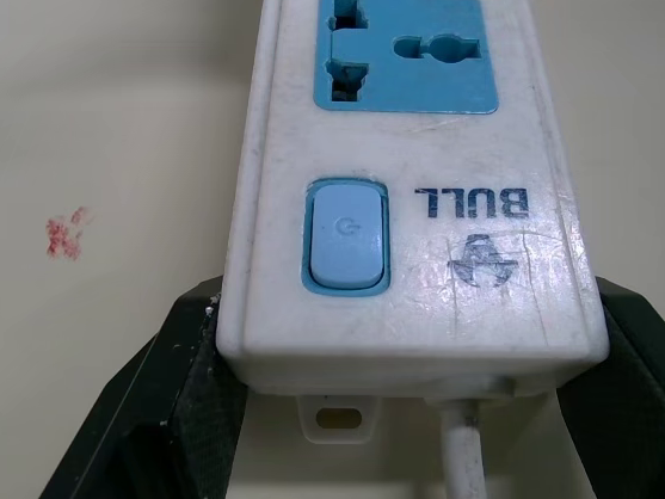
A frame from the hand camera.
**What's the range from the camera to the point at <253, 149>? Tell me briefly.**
Estimated at 8.1 centimeters.

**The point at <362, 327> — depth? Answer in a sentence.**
That's 6.6 centimeters.

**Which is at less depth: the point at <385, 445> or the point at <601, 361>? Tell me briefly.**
Closer: the point at <601, 361>

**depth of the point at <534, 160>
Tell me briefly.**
Roughly 7.8 centimeters.

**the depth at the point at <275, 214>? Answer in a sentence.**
It's roughly 7.4 centimeters from the lens.

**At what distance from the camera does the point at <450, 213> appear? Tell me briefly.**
7.4 centimeters or so.

